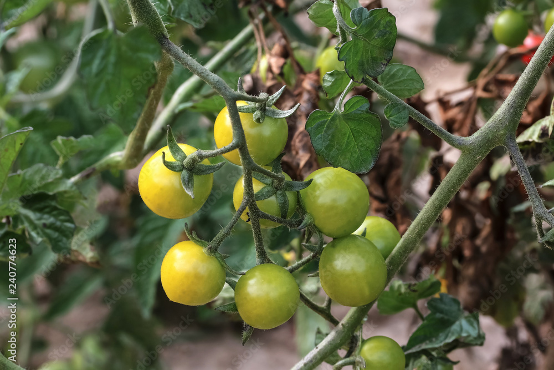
the green tomato leaf located at 119,73 - width: 3 centimeters
the yellow-green tomato located at 171,187 width: 3 centimeters
the unripe tomato cluster located at 273,281 est. width: 10 centimeters
